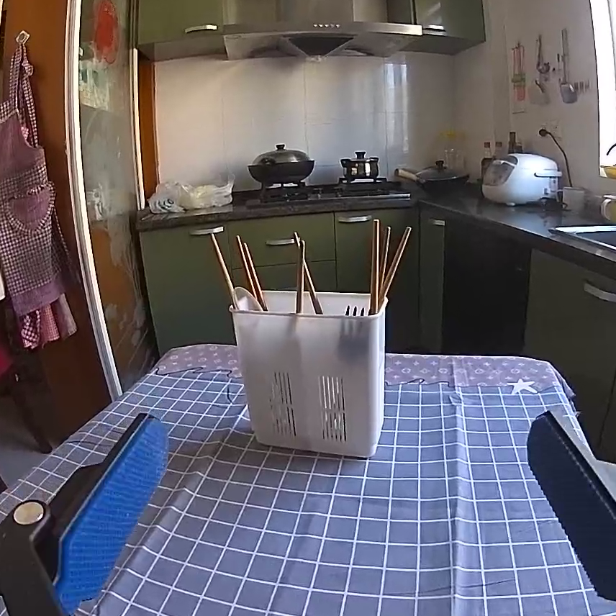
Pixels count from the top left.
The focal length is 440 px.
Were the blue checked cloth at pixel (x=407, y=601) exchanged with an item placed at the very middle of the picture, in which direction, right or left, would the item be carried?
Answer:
right
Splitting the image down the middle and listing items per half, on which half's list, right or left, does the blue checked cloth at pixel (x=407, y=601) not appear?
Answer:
left
